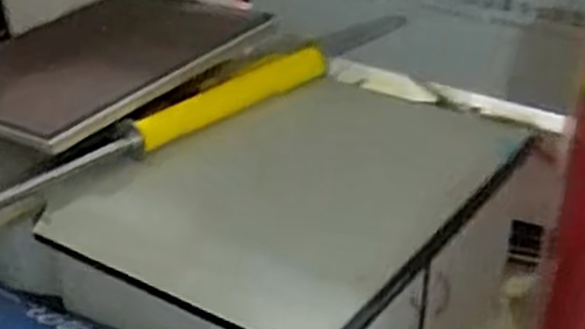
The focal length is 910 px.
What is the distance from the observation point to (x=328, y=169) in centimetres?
163.1

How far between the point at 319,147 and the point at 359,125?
0.322ft

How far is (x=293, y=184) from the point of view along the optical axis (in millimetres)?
1605

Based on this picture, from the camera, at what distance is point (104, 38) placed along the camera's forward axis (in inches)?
73.69

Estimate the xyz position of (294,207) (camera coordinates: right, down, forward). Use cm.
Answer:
(0.3, 7.3, 154.9)

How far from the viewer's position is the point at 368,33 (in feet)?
7.46

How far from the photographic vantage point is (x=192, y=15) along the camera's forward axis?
200.0 centimetres

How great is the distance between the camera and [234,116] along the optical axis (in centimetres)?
171.2

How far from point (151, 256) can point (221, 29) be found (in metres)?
0.74

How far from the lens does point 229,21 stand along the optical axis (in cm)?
195.7

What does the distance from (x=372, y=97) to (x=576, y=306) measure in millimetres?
536

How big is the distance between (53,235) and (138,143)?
0.763 feet

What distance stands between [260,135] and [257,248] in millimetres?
294

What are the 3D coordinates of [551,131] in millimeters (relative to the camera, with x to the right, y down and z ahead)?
(603, -77, 2169)

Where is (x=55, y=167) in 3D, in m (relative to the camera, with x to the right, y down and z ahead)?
(-0.400, 0.005, 1.504)

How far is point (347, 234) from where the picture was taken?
4.886ft

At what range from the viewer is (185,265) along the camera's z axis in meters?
1.39
